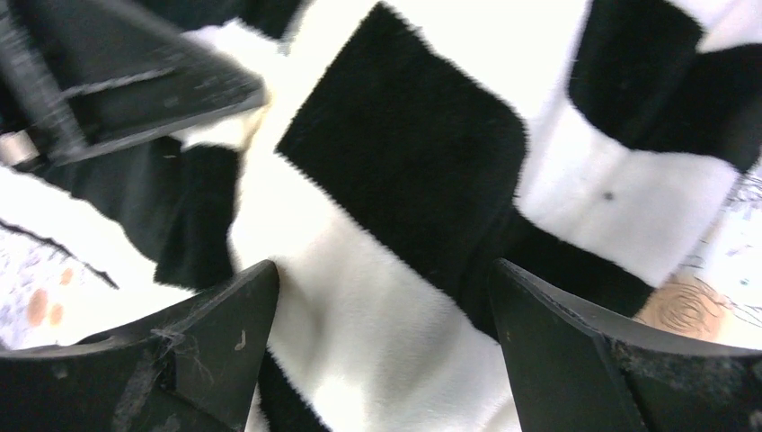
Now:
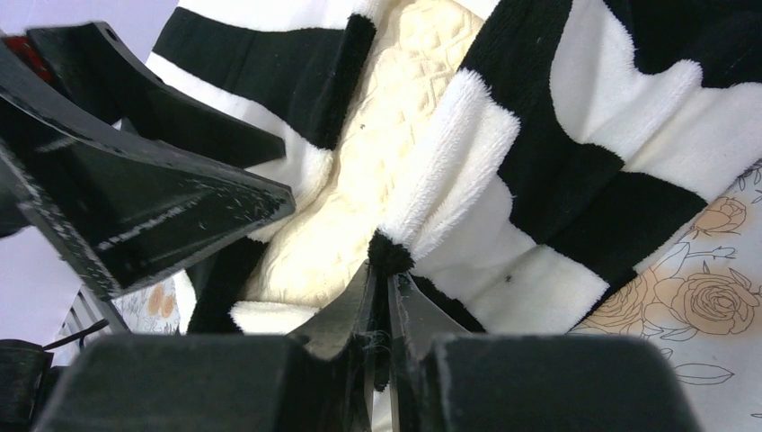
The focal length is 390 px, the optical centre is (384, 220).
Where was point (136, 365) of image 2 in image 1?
on the gripper
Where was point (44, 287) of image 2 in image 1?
out of view
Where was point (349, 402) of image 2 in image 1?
on the gripper
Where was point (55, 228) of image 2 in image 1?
moved
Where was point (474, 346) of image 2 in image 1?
on the gripper
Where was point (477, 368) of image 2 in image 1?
on the gripper
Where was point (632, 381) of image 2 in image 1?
on the gripper
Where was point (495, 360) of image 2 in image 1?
on the gripper
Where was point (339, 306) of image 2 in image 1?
on the gripper
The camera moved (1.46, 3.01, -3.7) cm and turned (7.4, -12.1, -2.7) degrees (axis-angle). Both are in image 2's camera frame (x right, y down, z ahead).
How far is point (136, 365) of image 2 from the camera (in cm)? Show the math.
Match in image 1: it moves with the camera, so can't triangulate
Depth ≈ 3.2 cm
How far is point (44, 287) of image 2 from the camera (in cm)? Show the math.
Match in image 1: out of view, so can't triangulate
Depth ≈ 65.1 cm
